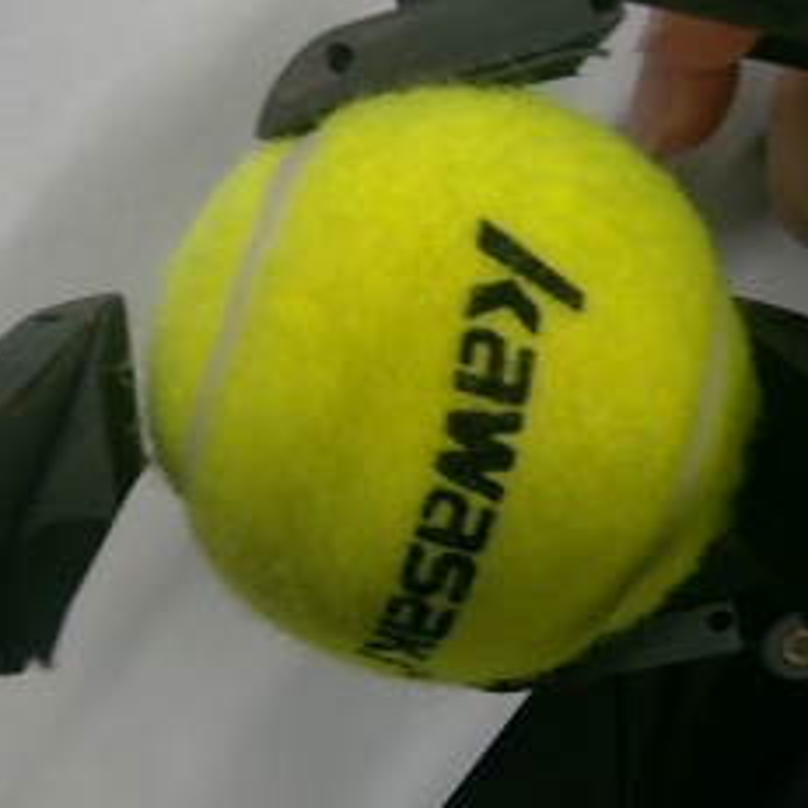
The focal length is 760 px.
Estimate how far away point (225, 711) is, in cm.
18.0
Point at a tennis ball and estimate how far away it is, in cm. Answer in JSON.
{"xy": [452, 379], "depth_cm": 7.2}
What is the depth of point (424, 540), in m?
0.08
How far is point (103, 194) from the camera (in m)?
0.15
